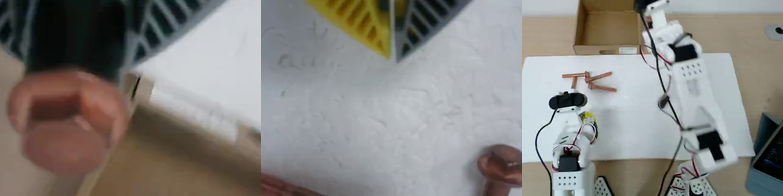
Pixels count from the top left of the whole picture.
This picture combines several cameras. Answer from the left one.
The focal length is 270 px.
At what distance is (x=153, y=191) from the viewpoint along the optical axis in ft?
0.890

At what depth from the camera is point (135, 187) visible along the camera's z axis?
0.900ft

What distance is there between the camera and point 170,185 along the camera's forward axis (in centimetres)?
27.3

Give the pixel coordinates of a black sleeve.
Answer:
(77, 16)

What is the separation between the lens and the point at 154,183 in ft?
0.902

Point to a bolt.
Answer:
(69, 120)
